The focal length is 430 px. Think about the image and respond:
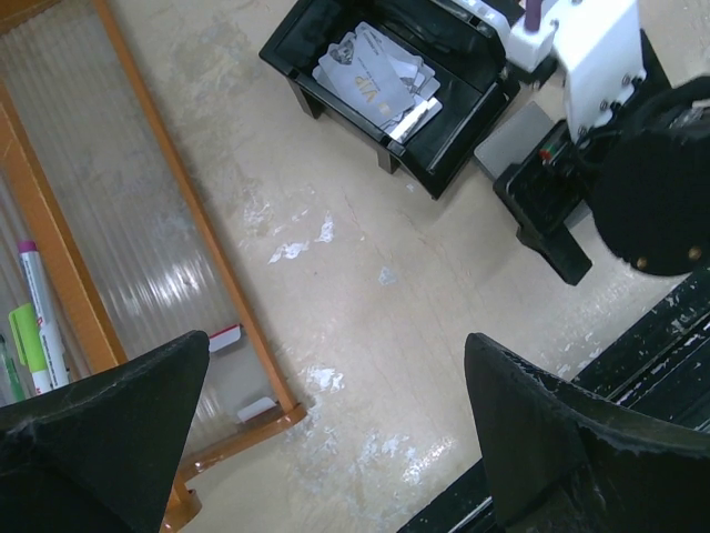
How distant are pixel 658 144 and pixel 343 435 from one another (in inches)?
13.37

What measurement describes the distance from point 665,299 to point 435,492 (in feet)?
0.884

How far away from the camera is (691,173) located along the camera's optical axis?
0.147 m

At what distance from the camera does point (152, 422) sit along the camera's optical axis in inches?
4.20

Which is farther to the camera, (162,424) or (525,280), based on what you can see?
(525,280)

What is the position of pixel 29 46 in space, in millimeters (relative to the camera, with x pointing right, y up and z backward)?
(-339, 229, -438)

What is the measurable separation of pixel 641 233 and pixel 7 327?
34.2 cm

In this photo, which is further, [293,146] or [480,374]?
[293,146]

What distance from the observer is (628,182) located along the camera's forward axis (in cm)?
17.0

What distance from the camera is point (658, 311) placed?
0.380 m

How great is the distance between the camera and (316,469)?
0.402 meters

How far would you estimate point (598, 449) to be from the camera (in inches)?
2.65

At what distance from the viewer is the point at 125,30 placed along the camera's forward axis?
16.98 inches

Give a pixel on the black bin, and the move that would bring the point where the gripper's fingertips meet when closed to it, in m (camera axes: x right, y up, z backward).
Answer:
(333, 106), offset (-0.012, 0.150, -0.179)

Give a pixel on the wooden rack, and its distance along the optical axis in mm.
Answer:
(144,122), 427 mm

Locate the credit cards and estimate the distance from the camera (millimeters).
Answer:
[372,72], 390 millimeters

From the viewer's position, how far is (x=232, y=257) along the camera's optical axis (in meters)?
0.414

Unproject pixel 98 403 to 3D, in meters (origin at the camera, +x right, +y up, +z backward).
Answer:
(-0.052, -0.026, -0.084)

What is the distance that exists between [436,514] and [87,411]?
1.280ft

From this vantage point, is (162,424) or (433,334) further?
(433,334)
